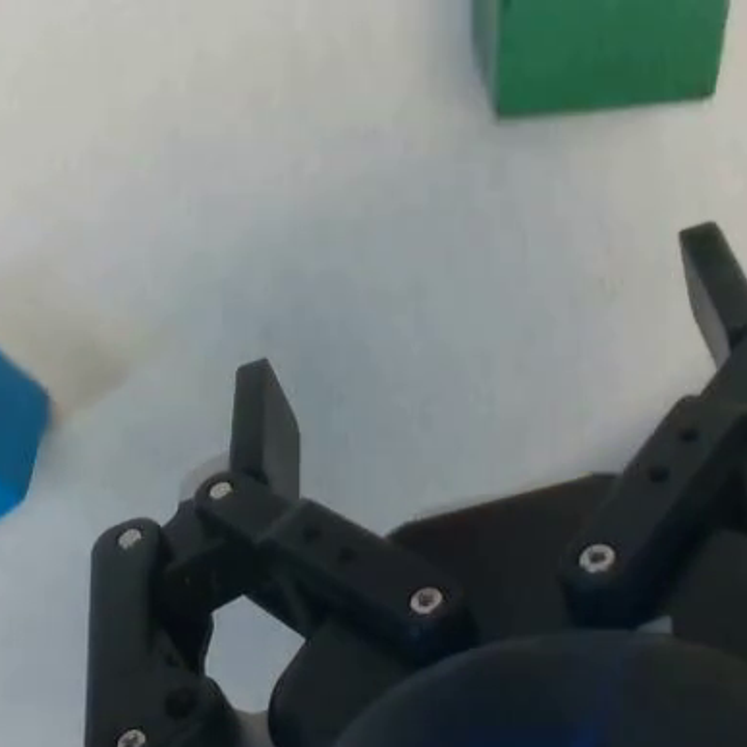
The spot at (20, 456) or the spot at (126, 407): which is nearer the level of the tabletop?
spot at (126, 407)
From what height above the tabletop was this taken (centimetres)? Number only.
30.5
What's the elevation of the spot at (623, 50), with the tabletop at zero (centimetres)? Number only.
4.9
